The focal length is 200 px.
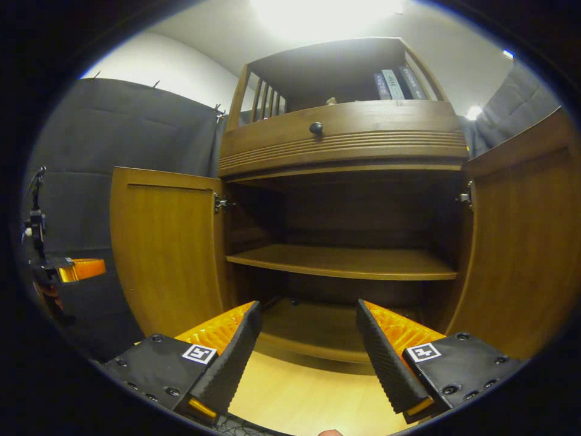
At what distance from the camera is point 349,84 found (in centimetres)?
60.0

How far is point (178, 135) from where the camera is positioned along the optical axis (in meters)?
0.91

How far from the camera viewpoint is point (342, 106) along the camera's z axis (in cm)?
33.0

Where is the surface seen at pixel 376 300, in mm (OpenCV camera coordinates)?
(342, 382, 667)

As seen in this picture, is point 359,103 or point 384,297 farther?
point 384,297

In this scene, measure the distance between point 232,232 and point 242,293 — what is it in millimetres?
222

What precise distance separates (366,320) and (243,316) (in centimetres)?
8.4

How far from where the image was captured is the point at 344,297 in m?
0.72

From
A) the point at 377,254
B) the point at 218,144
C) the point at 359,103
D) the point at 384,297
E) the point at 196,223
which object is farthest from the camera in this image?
the point at 218,144

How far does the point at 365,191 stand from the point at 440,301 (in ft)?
1.61

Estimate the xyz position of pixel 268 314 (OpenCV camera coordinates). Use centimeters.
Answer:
(-9.0, 40.4, 63.7)

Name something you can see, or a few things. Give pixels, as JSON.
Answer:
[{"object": "bench", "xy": [313, 399]}]

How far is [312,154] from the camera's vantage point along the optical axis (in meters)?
0.35

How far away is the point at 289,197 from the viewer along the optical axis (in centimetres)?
79.4

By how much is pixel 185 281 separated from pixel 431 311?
2.066 feet

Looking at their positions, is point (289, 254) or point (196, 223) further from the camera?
point (289, 254)

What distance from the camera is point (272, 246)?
0.66 meters

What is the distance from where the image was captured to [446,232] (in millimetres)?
348
